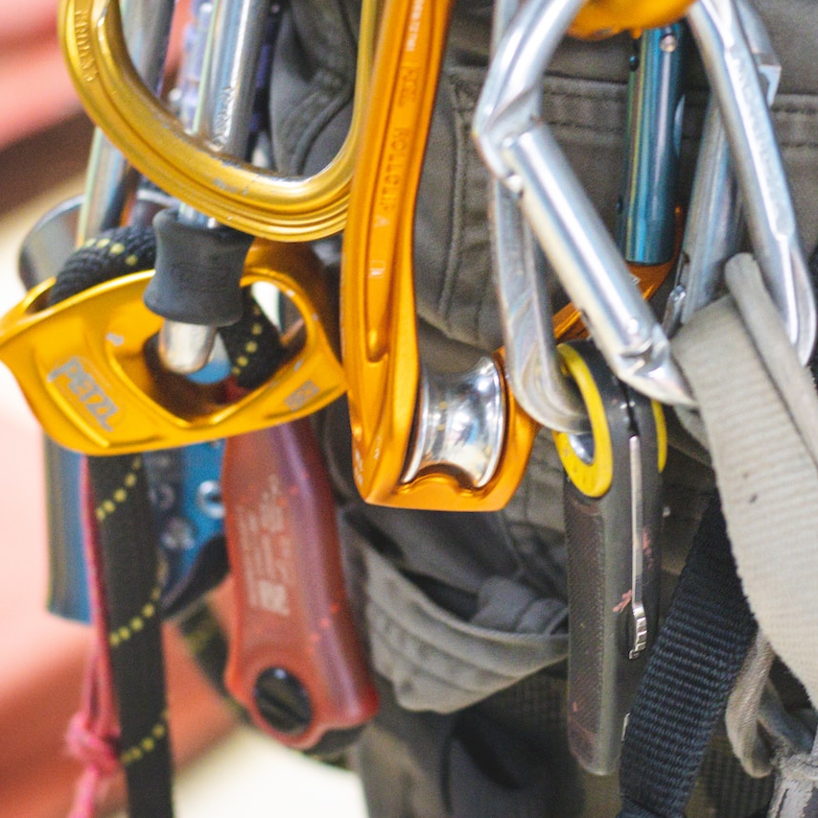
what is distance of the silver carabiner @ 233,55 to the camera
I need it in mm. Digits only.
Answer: 396
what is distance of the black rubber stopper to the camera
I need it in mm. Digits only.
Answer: 397
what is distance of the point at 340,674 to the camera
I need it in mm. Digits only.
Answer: 477
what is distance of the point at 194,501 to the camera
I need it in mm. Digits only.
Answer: 532
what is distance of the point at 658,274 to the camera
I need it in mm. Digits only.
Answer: 371
